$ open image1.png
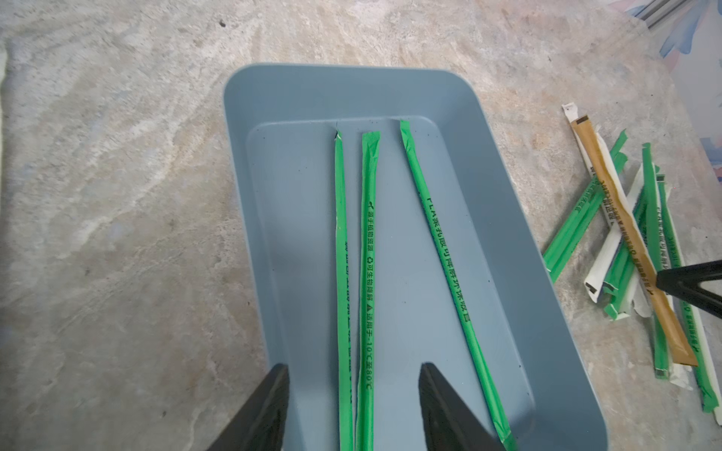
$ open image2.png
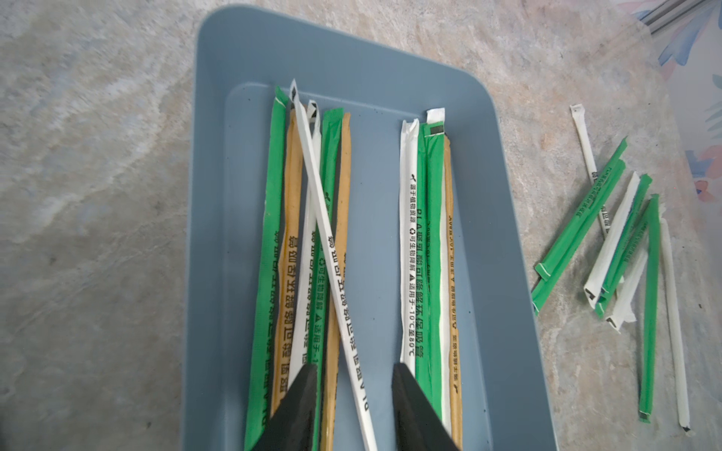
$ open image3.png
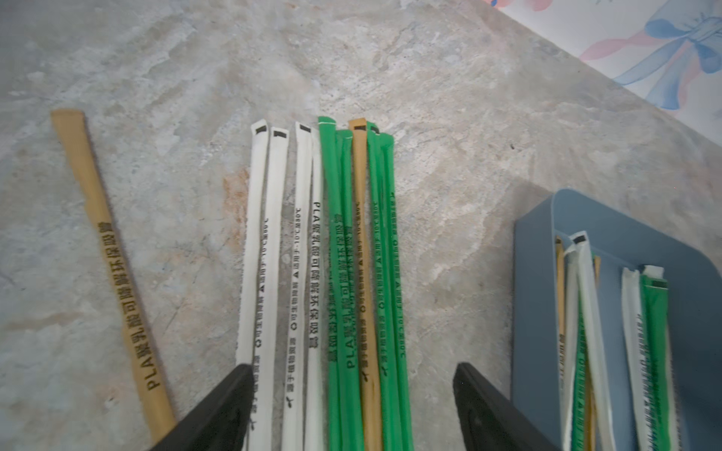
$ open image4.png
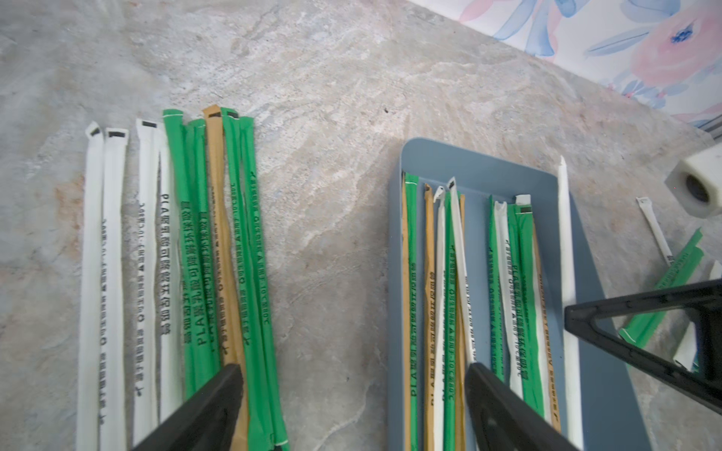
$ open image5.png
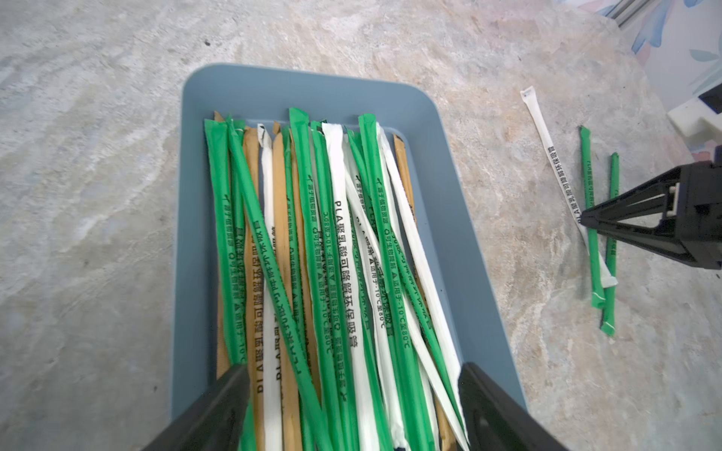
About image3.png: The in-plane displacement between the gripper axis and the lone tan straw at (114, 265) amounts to 13.3 cm to the left and 0.9 cm up.
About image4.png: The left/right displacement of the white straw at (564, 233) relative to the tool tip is 15.6 cm to the right.
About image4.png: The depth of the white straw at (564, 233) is 19.0 cm.
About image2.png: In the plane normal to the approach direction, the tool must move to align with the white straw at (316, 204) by 2.3 cm to the left and 3.5 cm up.
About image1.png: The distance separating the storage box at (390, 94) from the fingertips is 17.6 cm.
